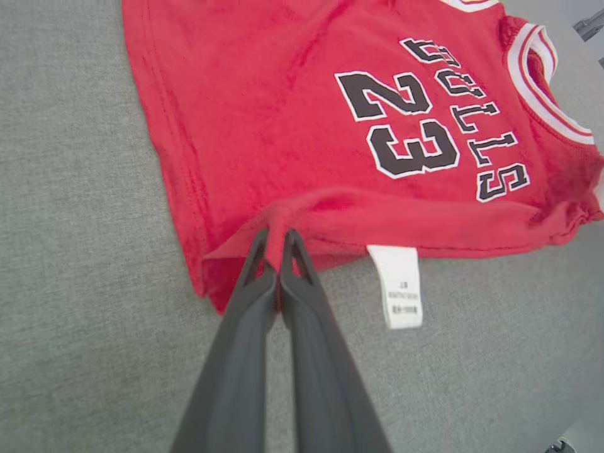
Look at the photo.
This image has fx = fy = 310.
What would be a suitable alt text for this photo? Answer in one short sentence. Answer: A gripper pinches the edge of a red garment lying on a grey surface.
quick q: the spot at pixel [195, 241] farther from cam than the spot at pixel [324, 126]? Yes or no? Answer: no
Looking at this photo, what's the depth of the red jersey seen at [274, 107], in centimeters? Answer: 20.4
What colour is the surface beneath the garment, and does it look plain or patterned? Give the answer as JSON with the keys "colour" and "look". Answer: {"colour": "grey", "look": "plain"}
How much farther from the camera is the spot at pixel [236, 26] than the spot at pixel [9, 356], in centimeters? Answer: 8.6
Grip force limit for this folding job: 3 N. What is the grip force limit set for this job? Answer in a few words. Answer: 3 N
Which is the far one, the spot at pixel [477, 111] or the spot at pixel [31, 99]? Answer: spot at pixel [477, 111]
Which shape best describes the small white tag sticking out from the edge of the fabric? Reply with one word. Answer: Rectangular
